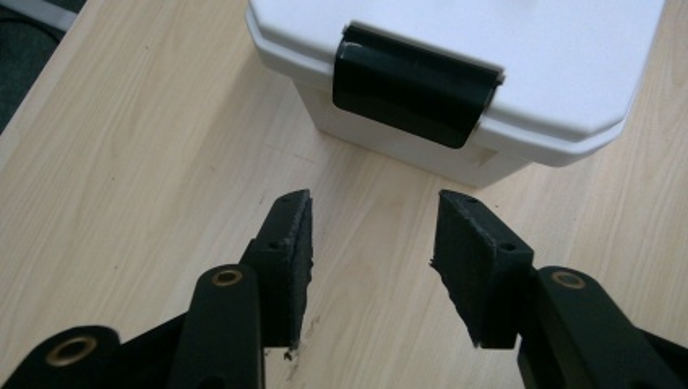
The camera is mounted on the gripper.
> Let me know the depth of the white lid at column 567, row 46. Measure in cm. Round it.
Close to 14 centimetres.
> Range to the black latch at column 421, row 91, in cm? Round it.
That's 15 centimetres.
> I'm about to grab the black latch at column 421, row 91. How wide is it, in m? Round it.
I'd put it at 0.04 metres.
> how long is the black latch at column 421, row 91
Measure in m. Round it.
0.07 metres or so.
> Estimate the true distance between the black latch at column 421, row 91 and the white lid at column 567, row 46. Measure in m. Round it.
Somewhere around 0.06 metres.
